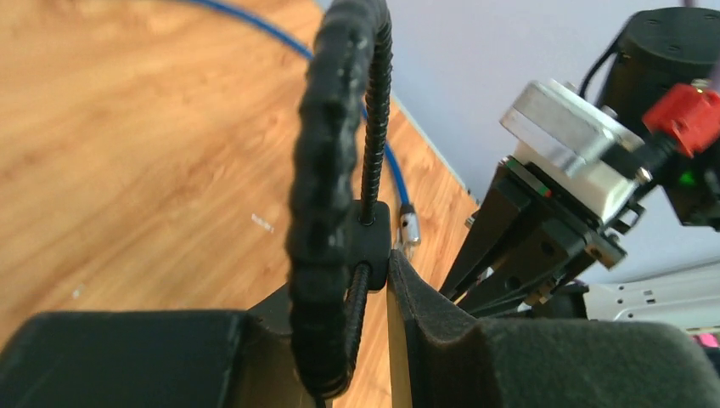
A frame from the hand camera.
**Find the depth of the point at (605,45). Tell me briefly.**
Looks like 559 mm.

**which one is more distant the point at (520,262) or the point at (416,309)
Tell me briefly.**
Probably the point at (520,262).

**What distance is the point at (642,64) from the camera at? Tell me briefly.**
Approximately 183 mm.

